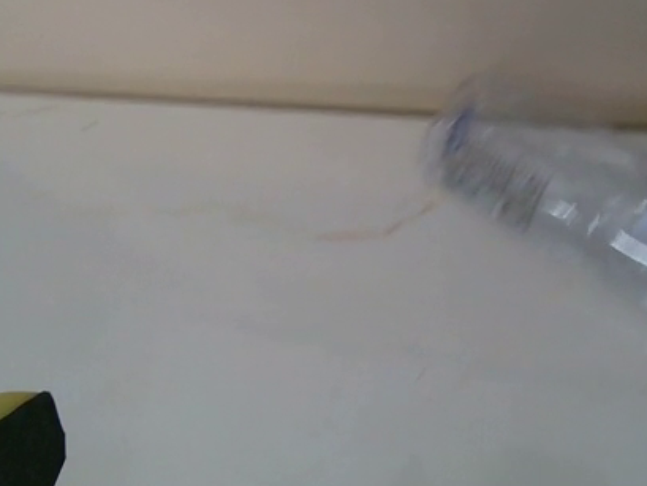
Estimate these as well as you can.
Query: Figure out whether point (622, 406) or point (204, 344) is nearer the camera.
Result: Point (622, 406)
Query: How far away does point (257, 431) sit from the point where this was shot?
Result: 27.5 centimeters
Query: How far do you reckon point (622, 406) is from point (204, 46)?
Result: 24.1 centimeters
Query: Give the 3D distance separating point (280, 455) and point (204, 344).
Result: 6.2 centimeters
Query: What's the distance from my viewpoint to point (280, 455)?
Result: 26.9 centimeters
Query: What's the length of the vector from point (257, 431) to point (548, 230)?
Result: 14.9 centimeters
Query: what depth is point (204, 46) at
Result: 29.7 centimeters
Query: From where the camera is, is point (548, 230) the more distant one compared to point (30, 273)? (yes/no)
Result: No
